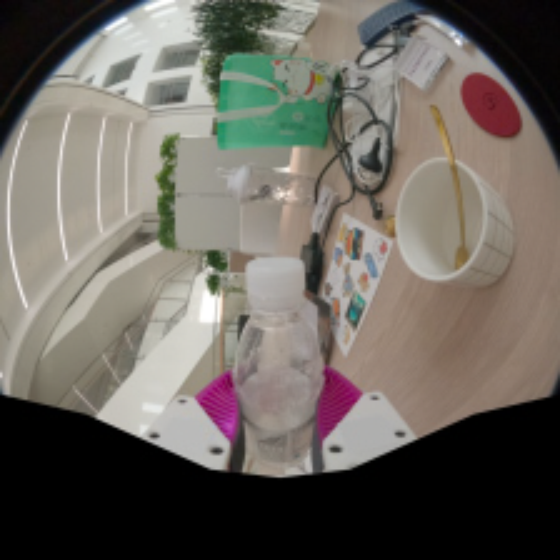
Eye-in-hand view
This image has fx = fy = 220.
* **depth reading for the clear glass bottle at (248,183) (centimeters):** 42.2
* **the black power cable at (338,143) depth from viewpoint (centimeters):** 35.5
